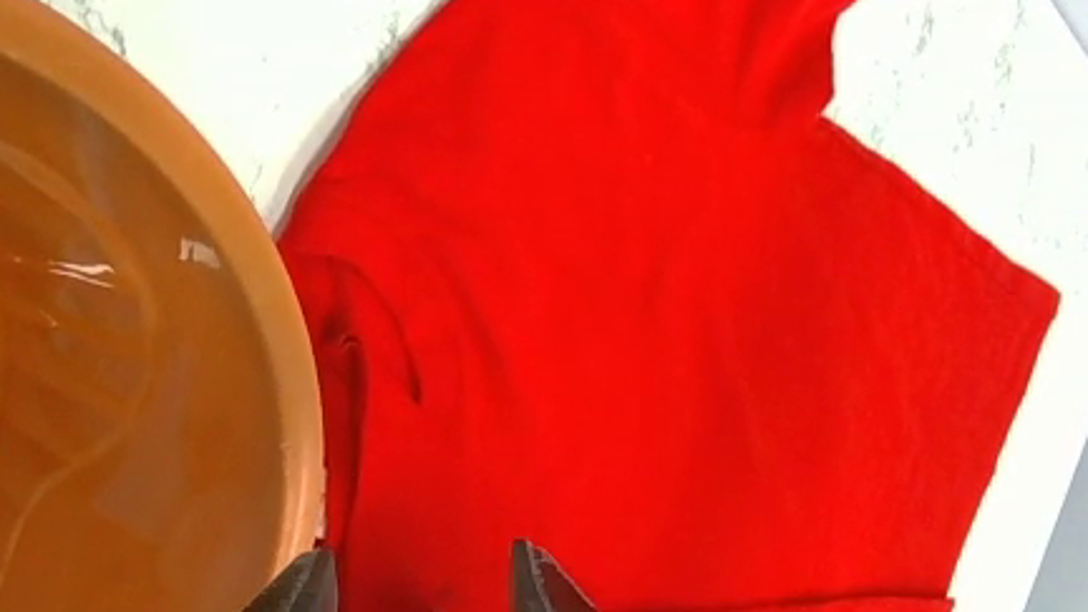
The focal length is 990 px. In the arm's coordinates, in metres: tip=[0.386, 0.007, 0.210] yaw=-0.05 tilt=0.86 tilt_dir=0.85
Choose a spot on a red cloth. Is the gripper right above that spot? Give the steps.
Red cloth: at (640, 323)
Spot straight below the gripper: (318, 514)
Error right in the picture ≈ 0.270 m
Error up in the picture ≈ -0.005 m, after correcting for the viewing angle (in raw pixels, the point is above the landing spot)
Picture right, in the arm's axes = (cos(yaw), sin(yaw)) = (cos(-0.05), sin(-0.05)) = (0.999, -0.050)
Picture up, in the arm's axes = (-sin(yaw), cos(yaw)) = (0.050, 0.999)
Move = error right × picture right + error up × picture up = 0.270 × (0.999, -0.050) + (-0.005) × (0.050, 0.999) = (0.269, -0.018) m
New position = tip + move = (0.386, 0.007) + (0.269, -0.018) = (0.655, -0.011) m
Length of the move = √(0.269² + (-0.018)²) = 0.270 m
Lined up (within 0.02 m)? 0.270 ≥ 0.02, so no
